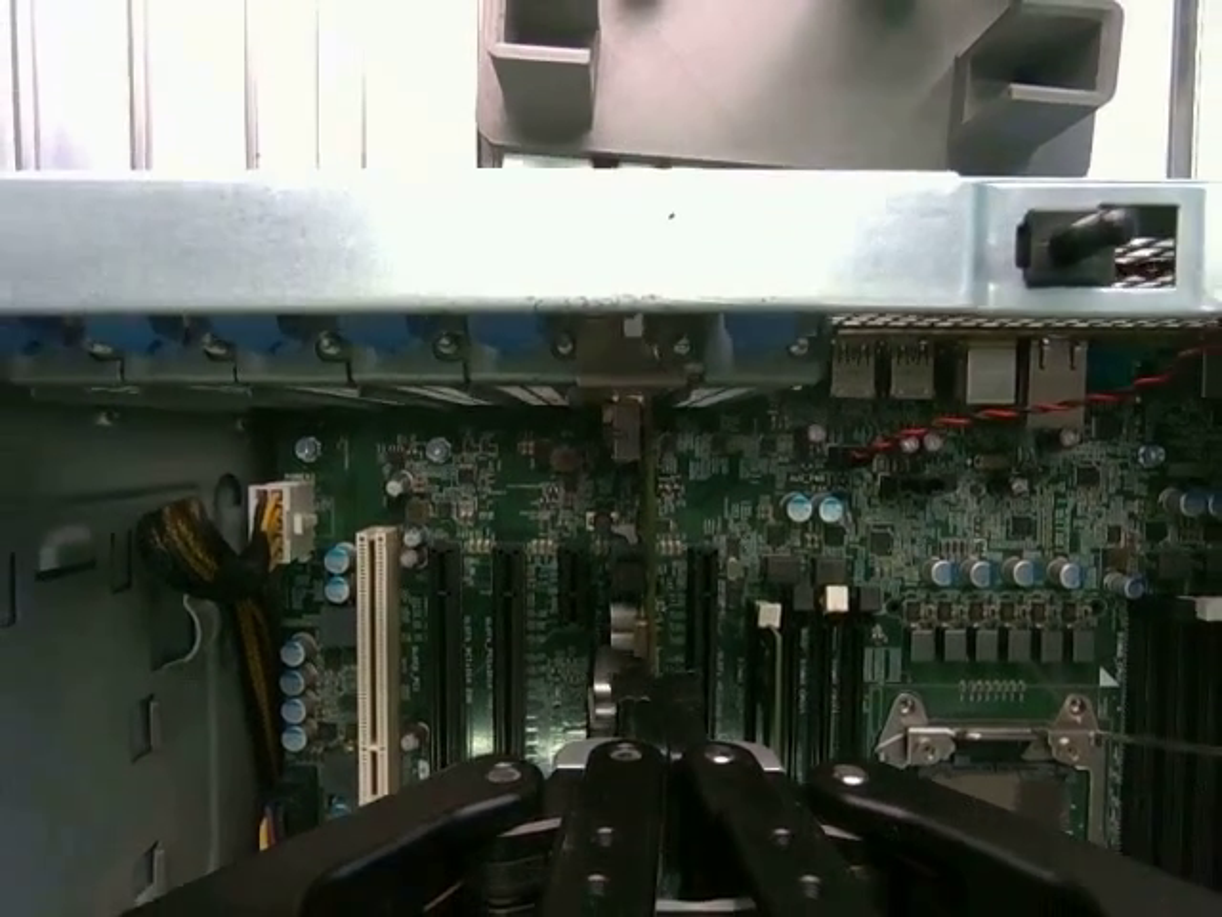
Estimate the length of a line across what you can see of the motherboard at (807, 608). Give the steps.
Actual size ~ 27.5 cm
Opposite edges: (283, 602), (1131, 612)
Size in pixels = sqrt((1131 - 283)**2 + (612 - 602)**2) = 848 px
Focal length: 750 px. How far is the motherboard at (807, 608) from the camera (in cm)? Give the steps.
Distance from the camera = focal length * actual size / size in pixels = 750 * 27.5 / 848 = 24.3 cm
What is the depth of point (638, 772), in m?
0.10
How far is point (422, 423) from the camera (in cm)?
23.9
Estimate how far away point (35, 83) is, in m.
0.25
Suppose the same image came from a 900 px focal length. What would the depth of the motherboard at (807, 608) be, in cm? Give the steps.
Distance from the camera = focal length * actual size / size in pixels = 900 * 27.5 / 848 = 29.2 cm
